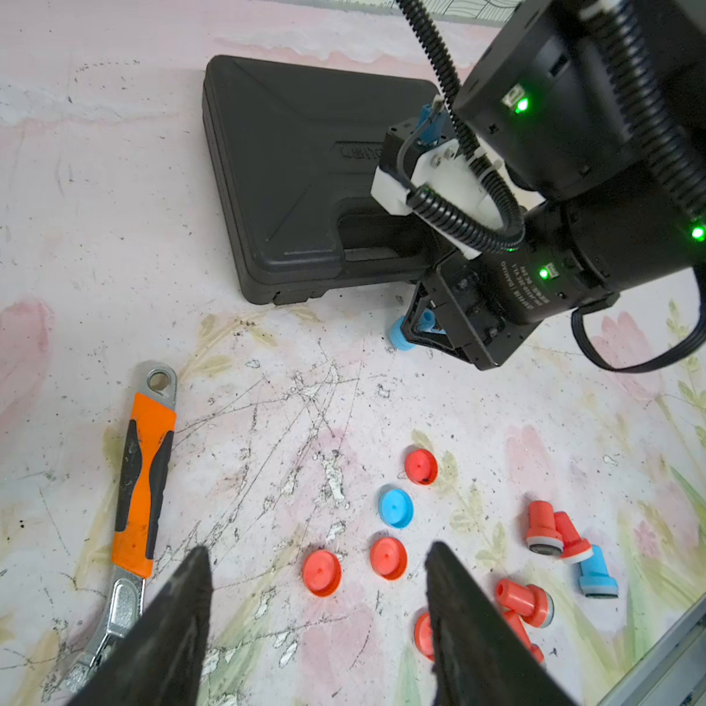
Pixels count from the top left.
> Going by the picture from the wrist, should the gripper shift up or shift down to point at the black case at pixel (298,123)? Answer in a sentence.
I'd say up.
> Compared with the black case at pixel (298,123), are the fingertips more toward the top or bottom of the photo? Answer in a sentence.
The fingertips are nearer the bottom of the photo than the black case at pixel (298,123).
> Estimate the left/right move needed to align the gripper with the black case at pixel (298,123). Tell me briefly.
0.7 in left.
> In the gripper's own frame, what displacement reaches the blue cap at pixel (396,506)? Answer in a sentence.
Using the gripper's own axes, the move from the fingertips to the blue cap at pixel (396,506) is 2.3 in right, 6.0 in down and 6.1 in forward.
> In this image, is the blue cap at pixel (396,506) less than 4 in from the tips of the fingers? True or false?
false
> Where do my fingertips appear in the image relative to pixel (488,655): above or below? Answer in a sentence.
The fingertips appear above pixel (488,655) in the image.
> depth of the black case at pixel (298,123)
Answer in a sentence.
The black case at pixel (298,123) sits about 12.4 in away.
